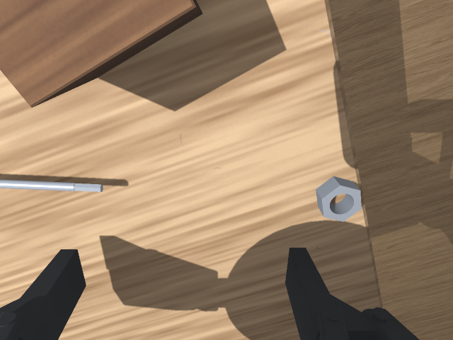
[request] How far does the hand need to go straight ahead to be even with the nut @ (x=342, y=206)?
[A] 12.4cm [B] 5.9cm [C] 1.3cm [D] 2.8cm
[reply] C
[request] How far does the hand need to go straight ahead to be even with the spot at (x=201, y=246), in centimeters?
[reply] 1.7cm
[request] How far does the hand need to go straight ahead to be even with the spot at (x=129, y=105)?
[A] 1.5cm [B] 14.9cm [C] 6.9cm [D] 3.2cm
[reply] A
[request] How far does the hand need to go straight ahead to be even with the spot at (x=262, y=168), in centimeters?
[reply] 1.6cm
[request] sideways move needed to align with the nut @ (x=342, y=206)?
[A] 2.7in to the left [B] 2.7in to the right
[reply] B
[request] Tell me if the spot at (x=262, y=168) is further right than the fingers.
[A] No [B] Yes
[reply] B
